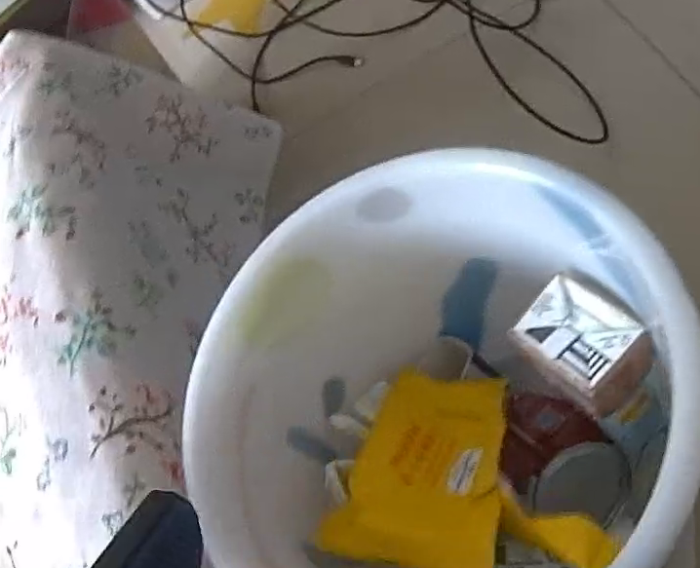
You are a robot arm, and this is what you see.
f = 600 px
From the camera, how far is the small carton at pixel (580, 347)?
It's 24.3 centimetres away.
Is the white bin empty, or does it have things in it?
It has things in it
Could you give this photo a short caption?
Looking down into a spotted white bin
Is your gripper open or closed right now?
I can't tell, because only one dark piece that may be part of my gripper shows at the bottom edge.
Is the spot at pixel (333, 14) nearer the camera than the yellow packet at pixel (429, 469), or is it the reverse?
The yellow packet at pixel (429, 469), it seems.
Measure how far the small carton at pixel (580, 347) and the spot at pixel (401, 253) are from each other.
I'd say 9.3 centimetres.
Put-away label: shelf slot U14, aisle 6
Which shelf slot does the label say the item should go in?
The label says it should go in shelf slot U14.
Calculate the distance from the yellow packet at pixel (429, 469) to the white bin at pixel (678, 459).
About 11.3 centimetres, straight-line.
